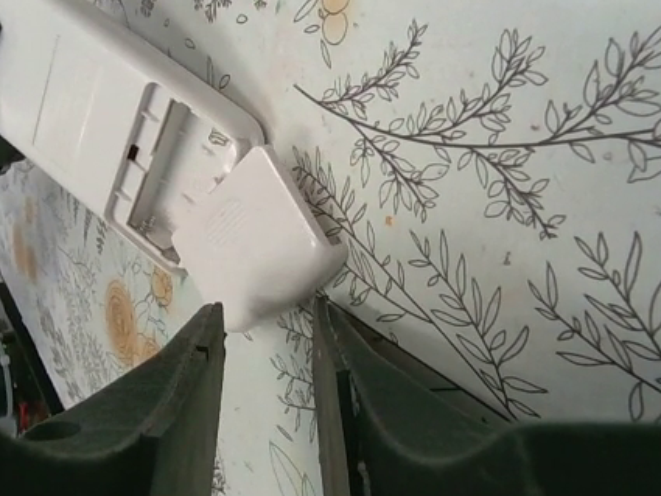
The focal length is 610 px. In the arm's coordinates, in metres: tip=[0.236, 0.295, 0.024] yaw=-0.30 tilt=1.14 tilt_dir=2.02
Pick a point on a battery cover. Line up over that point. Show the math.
Battery cover: pixel (251, 241)
Where the gripper would land: (288, 315)
Gap right in the picture ≈ -0.011 m
Gap up in the picture ≈ 0.018 m
Picture right, in the arm's axes = (cos(yaw), sin(yaw)) = (cos(-0.30), sin(-0.30)) = (0.955, -0.296)
Picture up, in the arm's axes = (-sin(yaw), cos(yaw)) = (0.296, 0.955)
Move = gap right × picture right + gap up × picture up = -0.011 × (0.955, -0.296) + 0.018 × (0.296, 0.955) = (-0.005, 0.020) m
New position = tip + move = (0.236, 0.295) + (-0.005, 0.020) = (0.231, 0.315) m
Length of the move = √((-0.005)² + 0.020²) = 0.021 m
Lined up already (within 0.02 m)? 0.021 ≥ 0.02, so no
